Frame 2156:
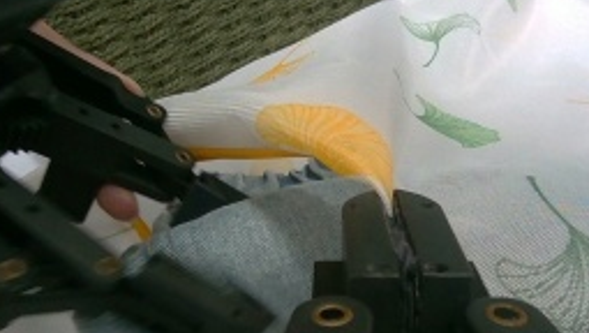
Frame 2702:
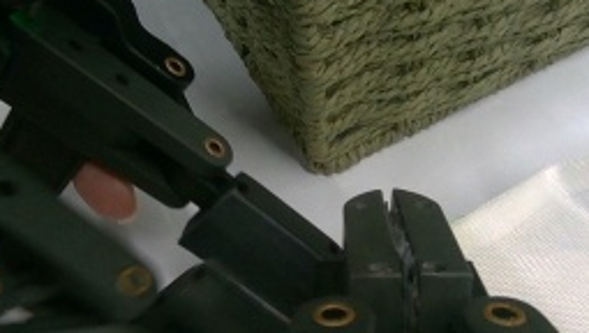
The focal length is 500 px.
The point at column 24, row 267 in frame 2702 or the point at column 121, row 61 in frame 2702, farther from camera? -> the point at column 121, row 61 in frame 2702
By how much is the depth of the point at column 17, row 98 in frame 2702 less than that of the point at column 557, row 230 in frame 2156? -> 16.3 cm
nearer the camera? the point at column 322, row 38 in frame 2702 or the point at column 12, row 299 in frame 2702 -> the point at column 12, row 299 in frame 2702
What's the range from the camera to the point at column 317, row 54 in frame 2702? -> ~12.7 cm
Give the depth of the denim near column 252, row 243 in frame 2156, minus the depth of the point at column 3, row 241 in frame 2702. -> 8.4 cm
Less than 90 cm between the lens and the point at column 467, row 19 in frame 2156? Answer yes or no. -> yes
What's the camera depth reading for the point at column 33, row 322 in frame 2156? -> ~26.5 cm
